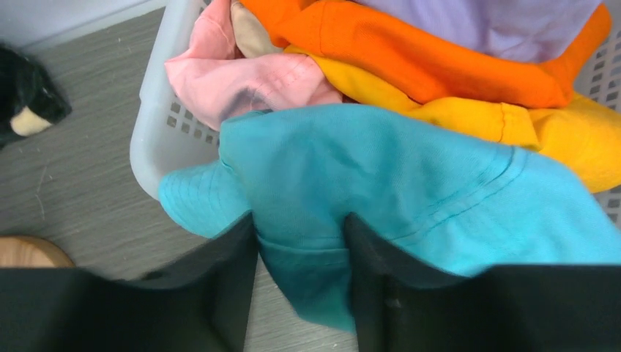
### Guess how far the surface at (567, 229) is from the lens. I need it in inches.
4.9 in

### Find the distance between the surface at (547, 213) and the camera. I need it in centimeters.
12.6 cm

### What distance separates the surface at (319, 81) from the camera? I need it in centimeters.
17.3 cm

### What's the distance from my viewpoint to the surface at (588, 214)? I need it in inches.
4.9 in

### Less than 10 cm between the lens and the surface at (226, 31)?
no

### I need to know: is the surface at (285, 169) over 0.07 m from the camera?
yes

